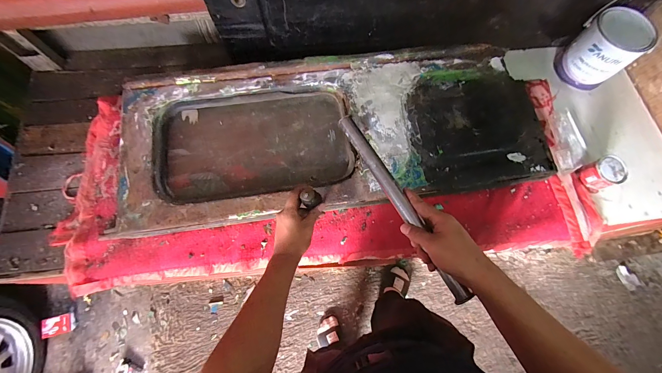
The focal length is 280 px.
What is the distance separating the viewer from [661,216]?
71.9 centimetres

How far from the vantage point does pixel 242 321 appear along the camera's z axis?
375 millimetres

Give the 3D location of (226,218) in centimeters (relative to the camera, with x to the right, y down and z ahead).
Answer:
(-22.7, 7.0, 61.8)

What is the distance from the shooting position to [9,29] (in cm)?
68.3

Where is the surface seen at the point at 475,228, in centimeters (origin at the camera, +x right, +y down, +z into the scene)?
(34.7, 10.1, 68.2)

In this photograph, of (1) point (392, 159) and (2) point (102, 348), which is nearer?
(1) point (392, 159)

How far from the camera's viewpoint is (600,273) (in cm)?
130.8

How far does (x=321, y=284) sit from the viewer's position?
1268mm

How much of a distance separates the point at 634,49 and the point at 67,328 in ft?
7.170

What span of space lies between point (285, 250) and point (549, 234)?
640mm

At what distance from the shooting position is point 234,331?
361 millimetres

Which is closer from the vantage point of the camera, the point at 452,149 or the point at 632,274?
the point at 452,149

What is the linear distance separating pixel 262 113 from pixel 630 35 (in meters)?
0.937

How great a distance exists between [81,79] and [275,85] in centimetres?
57.6

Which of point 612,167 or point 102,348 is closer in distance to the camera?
point 612,167

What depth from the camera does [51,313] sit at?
4.128ft

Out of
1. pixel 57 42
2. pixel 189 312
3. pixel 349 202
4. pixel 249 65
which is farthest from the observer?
pixel 189 312

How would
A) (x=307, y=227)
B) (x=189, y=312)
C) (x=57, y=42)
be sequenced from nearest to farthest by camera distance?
(x=307, y=227) < (x=57, y=42) < (x=189, y=312)

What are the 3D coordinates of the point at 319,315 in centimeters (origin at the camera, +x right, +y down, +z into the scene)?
(-4.8, 55.7, 123.2)

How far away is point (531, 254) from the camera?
132.1 centimetres

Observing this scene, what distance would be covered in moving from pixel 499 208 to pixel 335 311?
837 mm

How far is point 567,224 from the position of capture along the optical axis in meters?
0.687

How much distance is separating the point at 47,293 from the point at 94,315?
0.690 ft
